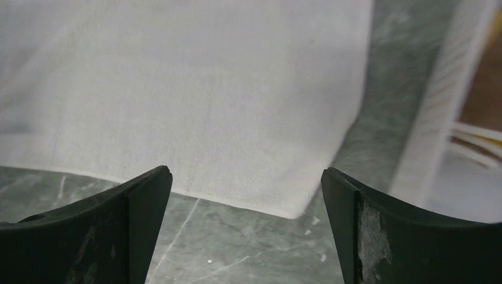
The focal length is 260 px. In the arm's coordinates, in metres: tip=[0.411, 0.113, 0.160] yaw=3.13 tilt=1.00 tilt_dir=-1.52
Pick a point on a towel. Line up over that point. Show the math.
Towel: pixel (208, 87)
Going straight down, the gripper lands at: (265, 173)
Offset right in the picture: about -0.069 m
Offset up in the picture: about 0.104 m
Picture right, in the arm's axes = (cos(yaw), sin(yaw)) = (cos(3.13), sin(3.13)) = (-1.000, 0.012)
Picture up, in the arm's axes = (-sin(yaw), cos(yaw)) = (-0.012, -1.000)
Move = offset right * picture right + offset up * picture up = -0.069 * (-1.000, 0.012) + 0.104 * (-0.012, -1.000) = (0.068, -0.105) m
Goal = tip + move = (0.411, 0.113) + (0.068, -0.105) = (0.479, 0.008) m
Distance to move = sqrt(0.068^2 + (-0.105)^2) = 0.125 m
Already lined up (within 0.02 m)? 0.125 >= 0.02, so no
